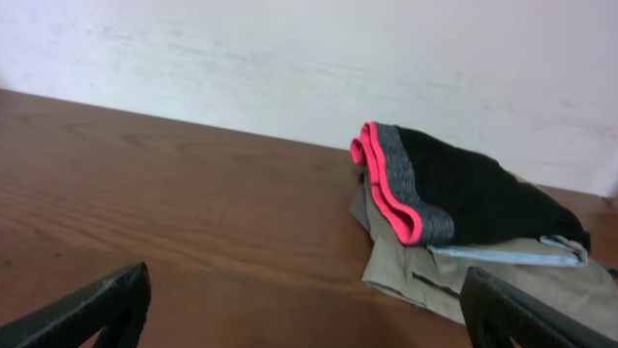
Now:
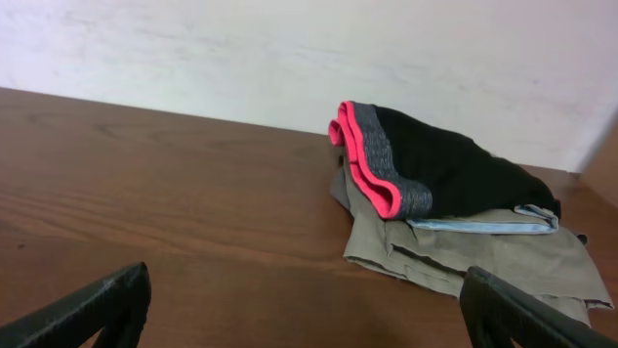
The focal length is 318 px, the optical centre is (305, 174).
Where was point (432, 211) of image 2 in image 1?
[454, 239]
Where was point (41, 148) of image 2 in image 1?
[76, 157]
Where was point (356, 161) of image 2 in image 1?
[378, 183]
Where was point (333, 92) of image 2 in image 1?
[356, 108]
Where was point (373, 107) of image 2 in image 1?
[396, 128]
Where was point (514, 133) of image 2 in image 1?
[541, 155]
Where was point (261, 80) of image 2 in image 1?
[285, 95]
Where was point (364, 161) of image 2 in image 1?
[386, 184]
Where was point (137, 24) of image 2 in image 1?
[168, 40]
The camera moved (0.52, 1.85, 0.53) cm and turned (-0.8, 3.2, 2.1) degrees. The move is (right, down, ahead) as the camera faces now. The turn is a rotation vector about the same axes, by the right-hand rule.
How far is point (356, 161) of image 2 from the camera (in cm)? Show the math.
In image 1: (378, 183)
Lens distortion: small
With the camera's turn undone = (378, 183) rotated by (0.8, -3.2, -2.1) degrees = (360, 176)
Disparity in y = 176 - 161 = 15 px
Pixels from centre = 176 - 174 = 2 px
Depth = (focal length × move down - pixels from centre × move ahead) / disparity = (318 × 1.85 - 2 × 0.53) / 15 = (588.3 - 1.06) / 15 = 587.24 / 15 = 39.1 cm
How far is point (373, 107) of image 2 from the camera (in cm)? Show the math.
In image 1: (396, 128)
Lens distortion: small
With the camera's turn undone = (396, 128) rotated by (0.8, -3.2, -2.1) degrees = (375, 121)
Disparity in y = 121 - 107 = 14 px
Pixels from centre = 121 - 174 = -53 px
Depth = (focal length × move down - pixels from centre × move ahead) / disparity = (318 × 1.85 - (-53) × 0.53) / 14 = (588.3 - (-28.09)) / 14 = 616.39 / 14 = 44.0 cm
